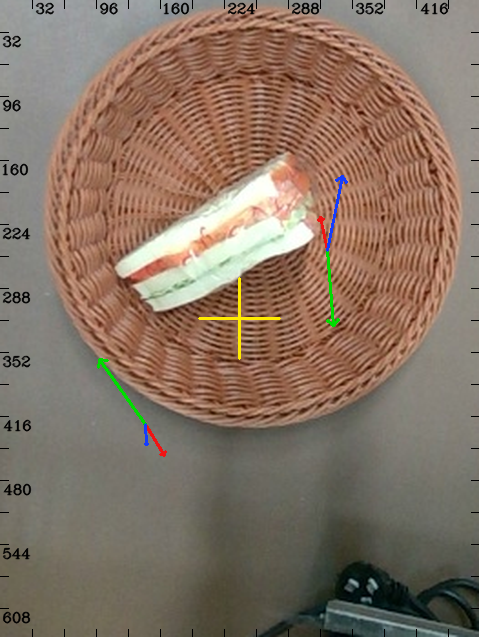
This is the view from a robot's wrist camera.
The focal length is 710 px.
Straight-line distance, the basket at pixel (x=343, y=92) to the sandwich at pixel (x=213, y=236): 6.6in.
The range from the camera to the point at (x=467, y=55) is 21.5in.
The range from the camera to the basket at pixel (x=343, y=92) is 20.3in.
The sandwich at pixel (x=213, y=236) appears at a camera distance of 17.4in.
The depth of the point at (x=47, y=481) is 21.7in.
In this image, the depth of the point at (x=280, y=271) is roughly 21.1in.
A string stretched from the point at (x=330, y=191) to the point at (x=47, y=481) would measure 12.0in.
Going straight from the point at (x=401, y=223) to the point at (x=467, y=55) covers 6.0in.
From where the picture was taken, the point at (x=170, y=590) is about 22.6in away.
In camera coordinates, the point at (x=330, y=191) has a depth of 21.1in.
